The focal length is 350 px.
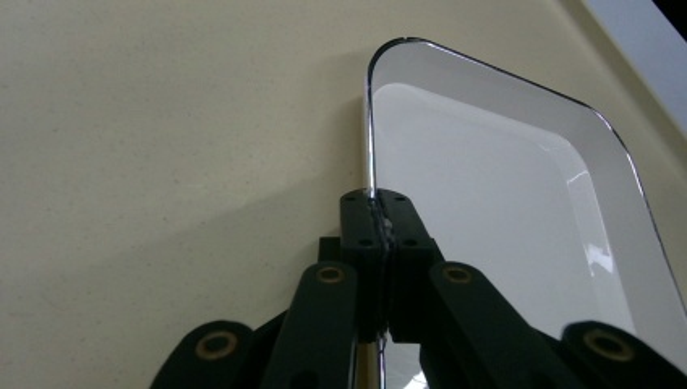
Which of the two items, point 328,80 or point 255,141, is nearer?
point 255,141

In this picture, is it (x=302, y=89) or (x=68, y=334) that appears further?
(x=302, y=89)

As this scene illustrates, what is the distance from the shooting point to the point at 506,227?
161 mm

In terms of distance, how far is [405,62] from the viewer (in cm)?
16.1

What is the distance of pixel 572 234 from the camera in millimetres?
177

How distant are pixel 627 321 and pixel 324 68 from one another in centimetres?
18.8

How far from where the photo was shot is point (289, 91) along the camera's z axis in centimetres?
13.9

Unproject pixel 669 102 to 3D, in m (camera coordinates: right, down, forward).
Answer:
(0.253, -0.071, 0.271)

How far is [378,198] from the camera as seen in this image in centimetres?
10.4

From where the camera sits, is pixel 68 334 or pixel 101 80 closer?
pixel 68 334

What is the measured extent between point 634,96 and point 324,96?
226 mm

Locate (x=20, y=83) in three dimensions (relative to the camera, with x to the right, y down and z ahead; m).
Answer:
(-0.094, -0.032, 0.101)

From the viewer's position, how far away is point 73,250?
9.3 cm

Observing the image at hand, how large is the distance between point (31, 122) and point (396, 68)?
134 millimetres

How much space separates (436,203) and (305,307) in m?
0.10

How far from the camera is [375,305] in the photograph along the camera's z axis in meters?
0.08

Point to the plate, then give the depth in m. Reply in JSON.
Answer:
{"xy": [504, 219], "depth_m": 0.162}

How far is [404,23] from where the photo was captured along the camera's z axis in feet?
0.60
